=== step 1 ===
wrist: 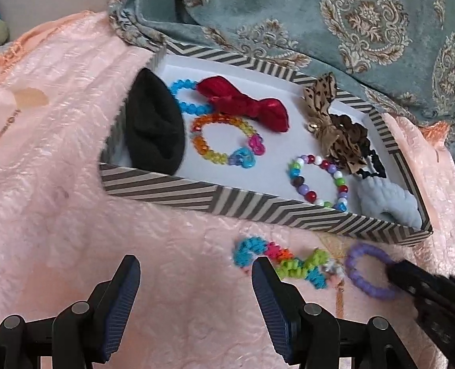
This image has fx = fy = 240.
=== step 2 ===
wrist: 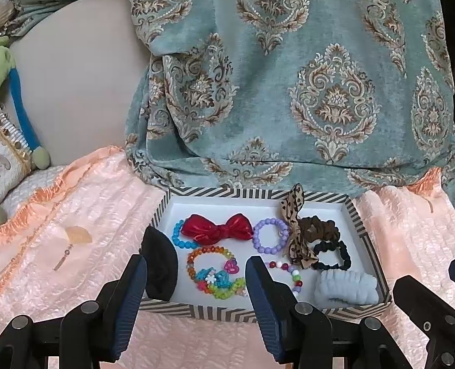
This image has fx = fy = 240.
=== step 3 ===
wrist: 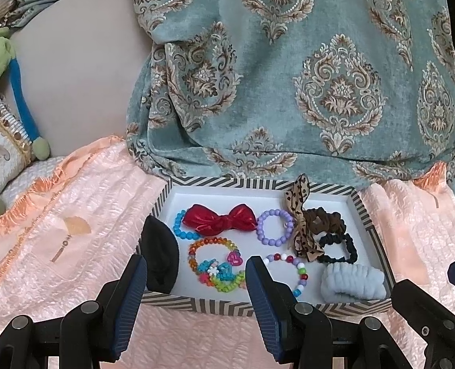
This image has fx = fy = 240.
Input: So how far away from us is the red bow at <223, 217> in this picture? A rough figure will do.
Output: 0.35 metres
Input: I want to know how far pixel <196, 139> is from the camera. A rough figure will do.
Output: 0.52 metres
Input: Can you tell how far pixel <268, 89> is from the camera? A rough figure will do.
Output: 0.48 metres
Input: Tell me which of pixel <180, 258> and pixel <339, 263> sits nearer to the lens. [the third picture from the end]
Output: pixel <180, 258>
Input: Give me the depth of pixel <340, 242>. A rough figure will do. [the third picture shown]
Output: 0.33 metres
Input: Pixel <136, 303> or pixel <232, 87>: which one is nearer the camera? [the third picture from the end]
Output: pixel <136, 303>
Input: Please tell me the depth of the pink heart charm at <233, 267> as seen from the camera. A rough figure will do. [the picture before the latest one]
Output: 0.32 metres
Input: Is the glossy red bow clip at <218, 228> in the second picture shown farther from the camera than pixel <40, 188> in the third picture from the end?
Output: yes
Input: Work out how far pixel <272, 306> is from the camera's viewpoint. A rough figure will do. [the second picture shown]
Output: 0.08 metres
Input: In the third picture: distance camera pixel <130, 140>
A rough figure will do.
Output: 0.49 metres
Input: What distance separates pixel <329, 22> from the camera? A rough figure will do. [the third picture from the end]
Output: 0.35 metres
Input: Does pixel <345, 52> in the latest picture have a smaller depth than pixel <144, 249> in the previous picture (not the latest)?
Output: no
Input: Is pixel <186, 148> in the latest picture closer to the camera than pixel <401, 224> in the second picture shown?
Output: no
